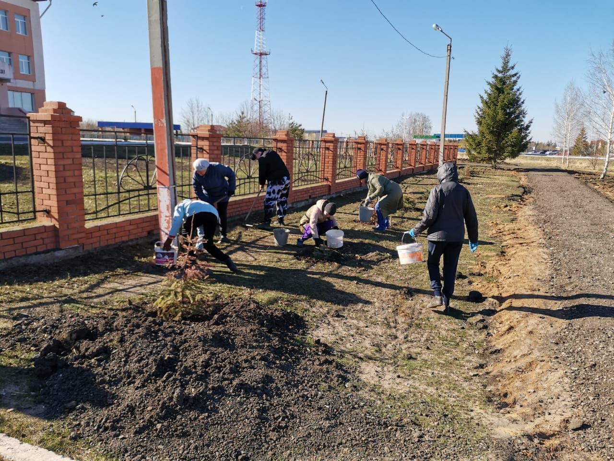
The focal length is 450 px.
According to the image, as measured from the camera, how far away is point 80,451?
2.44 meters

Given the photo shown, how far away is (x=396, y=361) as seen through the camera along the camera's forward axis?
3.91 m

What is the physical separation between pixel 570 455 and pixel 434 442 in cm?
78

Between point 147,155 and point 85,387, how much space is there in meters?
4.76

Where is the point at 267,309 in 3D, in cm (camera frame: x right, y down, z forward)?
(-38, 77, 436)

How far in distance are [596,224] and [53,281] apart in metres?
10.8

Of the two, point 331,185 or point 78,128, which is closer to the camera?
point 78,128

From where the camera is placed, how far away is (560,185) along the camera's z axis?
20.6 metres

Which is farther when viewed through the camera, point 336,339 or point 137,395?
point 336,339

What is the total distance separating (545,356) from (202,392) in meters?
2.98

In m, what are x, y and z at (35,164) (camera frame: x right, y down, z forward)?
(-3.30, -0.80, 5.43)

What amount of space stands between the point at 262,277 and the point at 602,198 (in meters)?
15.2

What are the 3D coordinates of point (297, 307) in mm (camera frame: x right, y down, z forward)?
(-107, 837, 4852)

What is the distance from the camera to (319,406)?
3.00m

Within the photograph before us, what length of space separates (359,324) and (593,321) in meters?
2.34

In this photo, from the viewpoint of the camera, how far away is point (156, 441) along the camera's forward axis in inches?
100.0

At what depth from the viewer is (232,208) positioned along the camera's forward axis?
28.9 ft

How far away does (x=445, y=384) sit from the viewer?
11.8 feet

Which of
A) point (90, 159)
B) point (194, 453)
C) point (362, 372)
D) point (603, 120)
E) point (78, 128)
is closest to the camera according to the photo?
point (194, 453)

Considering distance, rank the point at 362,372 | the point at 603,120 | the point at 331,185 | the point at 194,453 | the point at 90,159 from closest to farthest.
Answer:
1. the point at 194,453
2. the point at 362,372
3. the point at 331,185
4. the point at 90,159
5. the point at 603,120

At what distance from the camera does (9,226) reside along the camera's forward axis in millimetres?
6055

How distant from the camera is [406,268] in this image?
6.71 m
